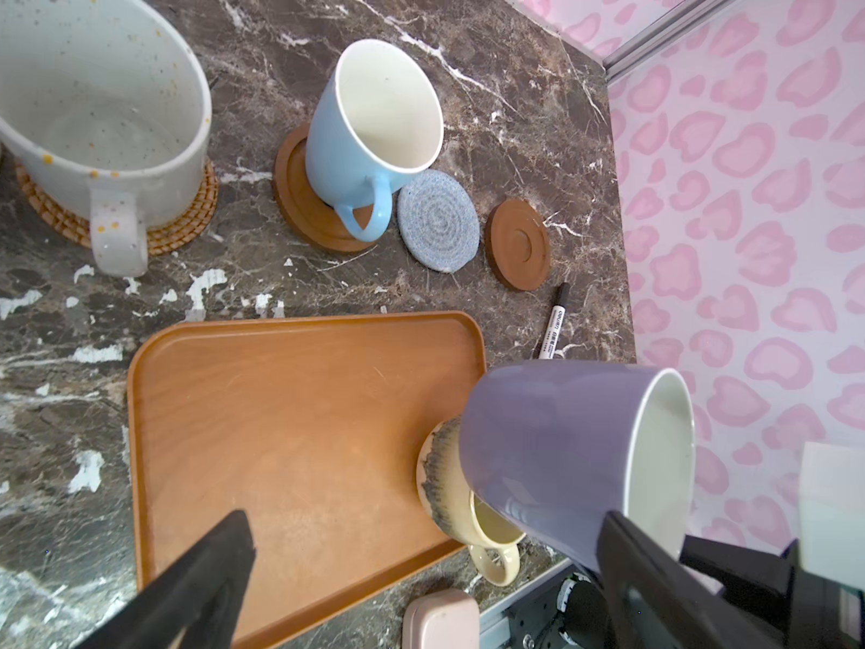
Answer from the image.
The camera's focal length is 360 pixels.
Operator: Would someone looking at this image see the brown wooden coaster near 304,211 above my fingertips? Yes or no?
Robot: Yes.
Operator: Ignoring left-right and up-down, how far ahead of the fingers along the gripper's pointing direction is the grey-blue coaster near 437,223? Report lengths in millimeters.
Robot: The along-axis distance from the fingertips to the grey-blue coaster near 437,223 works out to 330 millimeters.
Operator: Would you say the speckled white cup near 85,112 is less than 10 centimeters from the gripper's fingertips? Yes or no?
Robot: no
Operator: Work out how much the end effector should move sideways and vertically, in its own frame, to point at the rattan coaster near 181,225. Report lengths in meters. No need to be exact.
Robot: The alignment correction needed for the rattan coaster near 181,225 in gripper coordinates is 0.17 meters left and 0.03 meters up.
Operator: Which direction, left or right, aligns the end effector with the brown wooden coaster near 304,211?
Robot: Relative to the end effector, the brown wooden coaster near 304,211 falls on the left.
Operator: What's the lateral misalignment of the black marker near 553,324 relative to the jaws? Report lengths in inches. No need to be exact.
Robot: To line the gripper up with the black marker near 553,324, it needs to move 7 inches right.
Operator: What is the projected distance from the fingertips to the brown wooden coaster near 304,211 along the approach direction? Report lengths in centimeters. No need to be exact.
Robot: The gripper's remaining advance to be level with the brown wooden coaster near 304,211 is 25 centimeters.
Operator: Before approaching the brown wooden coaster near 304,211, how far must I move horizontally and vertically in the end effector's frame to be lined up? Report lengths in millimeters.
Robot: The in-plane displacement from the gripper axis to the brown wooden coaster near 304,211 amounts to 99 millimeters left and 29 millimeters up.
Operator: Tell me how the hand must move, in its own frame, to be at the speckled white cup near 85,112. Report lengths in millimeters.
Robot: The hand-frame displacement from the fingertips to the speckled white cup near 85,112 is 205 millimeters left, 96 millimeters up and 189 millimeters forward.
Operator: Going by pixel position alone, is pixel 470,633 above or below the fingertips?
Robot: In the photo, pixel 470,633 is below the fingertips.
